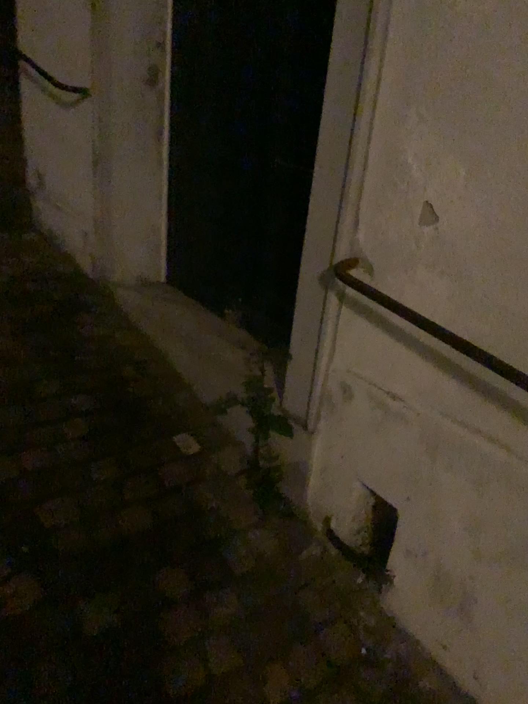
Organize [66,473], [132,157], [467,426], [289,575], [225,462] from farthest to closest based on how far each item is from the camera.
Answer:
[132,157] > [225,462] > [66,473] > [289,575] > [467,426]

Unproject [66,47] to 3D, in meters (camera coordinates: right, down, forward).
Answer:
(-0.79, -1.20, 2.37)

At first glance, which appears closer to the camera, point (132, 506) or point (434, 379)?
point (434, 379)

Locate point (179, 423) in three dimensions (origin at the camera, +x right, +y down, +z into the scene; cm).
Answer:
(-27, 26, 191)

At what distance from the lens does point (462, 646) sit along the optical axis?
1288 mm

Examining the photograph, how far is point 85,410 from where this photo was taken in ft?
6.13

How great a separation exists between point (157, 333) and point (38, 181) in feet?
4.16

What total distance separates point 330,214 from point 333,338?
0.30m

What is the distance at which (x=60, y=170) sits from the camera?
8.75 ft

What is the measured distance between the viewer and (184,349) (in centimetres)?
202

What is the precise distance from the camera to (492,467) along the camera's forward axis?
46.3 inches

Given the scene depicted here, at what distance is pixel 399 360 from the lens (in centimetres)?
132

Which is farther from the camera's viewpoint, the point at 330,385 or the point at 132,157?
the point at 132,157

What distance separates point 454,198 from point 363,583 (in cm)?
97

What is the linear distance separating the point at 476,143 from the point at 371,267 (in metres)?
0.35

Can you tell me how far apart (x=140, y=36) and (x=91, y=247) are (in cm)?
85

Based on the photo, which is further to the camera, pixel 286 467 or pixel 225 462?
pixel 225 462

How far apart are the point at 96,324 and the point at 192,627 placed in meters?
1.30

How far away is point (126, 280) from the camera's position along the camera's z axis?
2467 mm

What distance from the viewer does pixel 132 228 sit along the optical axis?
7.87 ft

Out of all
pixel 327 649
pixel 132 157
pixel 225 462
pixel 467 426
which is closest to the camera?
pixel 467 426

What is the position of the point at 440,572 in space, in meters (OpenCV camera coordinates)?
(0.39, 0.51, 1.31)

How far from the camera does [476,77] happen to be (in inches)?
41.6
